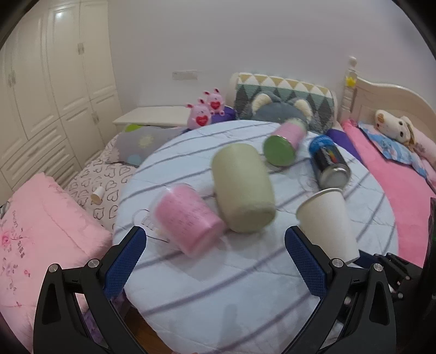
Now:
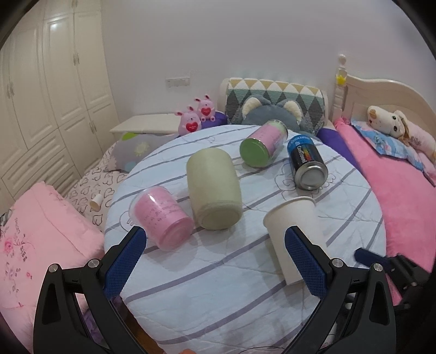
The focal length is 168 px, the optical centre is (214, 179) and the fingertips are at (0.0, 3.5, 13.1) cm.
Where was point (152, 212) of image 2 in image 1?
[180, 215]
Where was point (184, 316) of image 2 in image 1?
[216, 328]
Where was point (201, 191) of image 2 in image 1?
[236, 191]
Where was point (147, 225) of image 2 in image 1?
[172, 229]
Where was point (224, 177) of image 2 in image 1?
[258, 176]
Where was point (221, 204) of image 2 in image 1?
[258, 206]
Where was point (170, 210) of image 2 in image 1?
[202, 213]
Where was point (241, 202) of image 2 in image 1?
[274, 203]
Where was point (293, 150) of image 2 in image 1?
[316, 150]
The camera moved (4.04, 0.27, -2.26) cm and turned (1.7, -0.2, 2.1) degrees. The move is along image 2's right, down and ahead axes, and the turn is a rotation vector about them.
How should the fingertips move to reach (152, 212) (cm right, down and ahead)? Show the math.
In image 1: (180, 215)
Lens distortion: too large to triangulate
Estimated depth ≈ 18.8 cm
Right of the camera ≈ -7.3 cm
Down from the camera ≈ 4.0 cm
From the fingertips = (right, down, depth) - fingertips = (-7.3, 4.0, 18.8) - (0.0, 3.5, 13.1) = (-7.3, 0.5, 5.7) cm
Between the fingers? no
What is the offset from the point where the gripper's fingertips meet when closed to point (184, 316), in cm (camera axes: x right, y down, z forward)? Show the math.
In image 1: (216, 328)
Lens distortion: too large to triangulate
Estimated depth ≈ 13.5 cm
Right of the camera ≈ -3.2 cm
Down from the camera ≈ 14.8 cm
From the fingertips = (right, down, depth) - fingertips = (-3.2, 14.8, 13.5) - (0.0, 3.5, 13.1) = (-3.2, 11.3, 0.4) cm
Between the fingers? no
